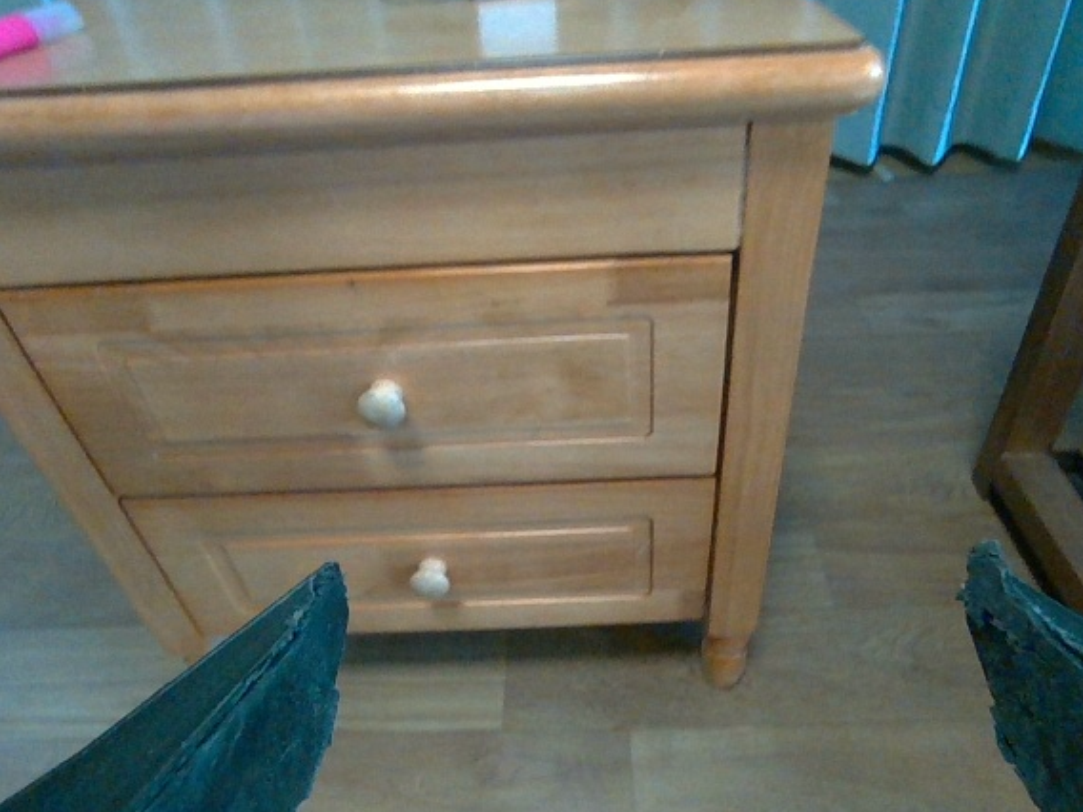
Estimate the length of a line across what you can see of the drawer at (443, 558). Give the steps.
Real size ≈ 37.0 cm
Edge pixels: (163, 569), (708, 549)
Size in the image = √((708 - 163)² + (569 - 549)²) = 545 px
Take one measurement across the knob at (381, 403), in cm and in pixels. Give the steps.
Real size ≈ 2.6 cm
Edge pixels: (381, 380), (381, 427)
Size in the image = 427 - 380 = 47 px
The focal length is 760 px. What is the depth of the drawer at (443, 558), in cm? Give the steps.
Distance = focal length · real size / size in the image = 760 · 37.0 / 545 = 51.6 cm
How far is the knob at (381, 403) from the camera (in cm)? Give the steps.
Distance = focal length · real size / size in the image = 760 · 2.6 / 47 = 42.0 cm
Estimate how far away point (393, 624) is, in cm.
55.4
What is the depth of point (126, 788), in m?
0.062
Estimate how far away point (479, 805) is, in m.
0.564
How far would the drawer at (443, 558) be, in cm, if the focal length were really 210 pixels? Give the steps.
Distance = focal length · real size / size in the image = 210 · 37.0 / 545 = 14.3 cm
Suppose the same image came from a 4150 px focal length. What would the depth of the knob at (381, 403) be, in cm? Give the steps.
Distance = focal length · real size / size in the image = 4150 · 2.6 / 47 = 229.6 cm
